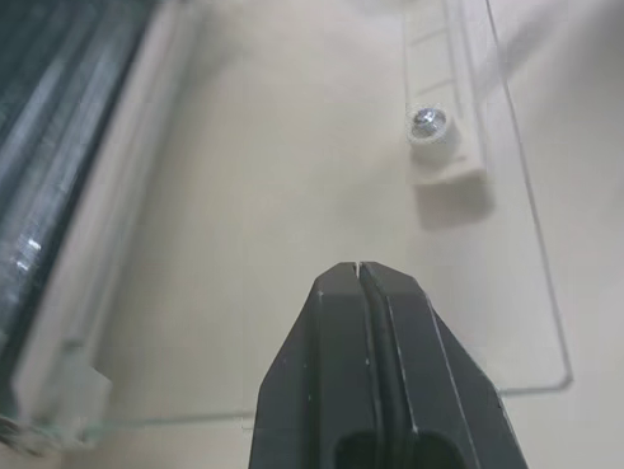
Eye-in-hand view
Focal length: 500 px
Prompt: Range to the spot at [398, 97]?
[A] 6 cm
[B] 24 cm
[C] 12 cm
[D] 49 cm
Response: B

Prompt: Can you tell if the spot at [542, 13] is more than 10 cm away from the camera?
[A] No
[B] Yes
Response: B

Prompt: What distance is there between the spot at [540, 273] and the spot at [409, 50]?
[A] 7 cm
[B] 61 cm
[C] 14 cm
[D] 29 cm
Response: C

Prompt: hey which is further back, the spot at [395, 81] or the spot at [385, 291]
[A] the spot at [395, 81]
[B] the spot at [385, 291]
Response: A

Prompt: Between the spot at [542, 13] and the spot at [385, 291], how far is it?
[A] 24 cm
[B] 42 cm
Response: A

